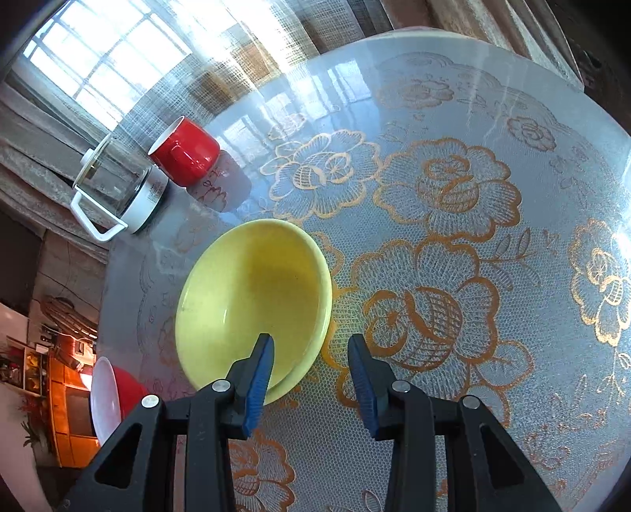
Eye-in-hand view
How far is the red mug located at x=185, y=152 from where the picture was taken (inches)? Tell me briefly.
10.3 inches from the camera.
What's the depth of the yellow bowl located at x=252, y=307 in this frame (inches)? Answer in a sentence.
That's 6.8 inches.
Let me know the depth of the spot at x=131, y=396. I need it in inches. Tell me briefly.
Roughly 6.4 inches from the viewpoint.
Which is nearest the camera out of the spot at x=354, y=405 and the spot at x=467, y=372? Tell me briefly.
the spot at x=467, y=372
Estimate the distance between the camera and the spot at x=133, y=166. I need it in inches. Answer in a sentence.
The depth is 12.1 inches.
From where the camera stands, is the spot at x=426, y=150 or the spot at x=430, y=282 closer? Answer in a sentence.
The spot at x=430, y=282 is nearer the lens.
